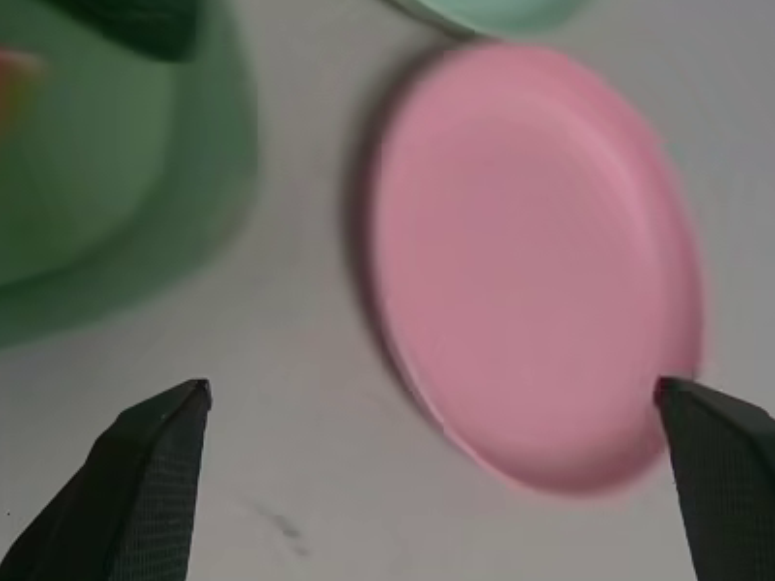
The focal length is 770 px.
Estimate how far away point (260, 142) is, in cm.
26.4
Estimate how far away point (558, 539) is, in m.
0.317
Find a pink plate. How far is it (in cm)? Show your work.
Position in the image: (533, 248)
Edge pixels: (464, 51), (605, 489)
Size in the image = √((605 − 464)² + (489 − 51)²) = 460 px
Physical size ≈ 19.0 cm
Depth = focal length × physical size ÷ size in the image = 770 × 19.0 ÷ 460 = 31.8 cm
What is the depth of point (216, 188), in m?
0.254
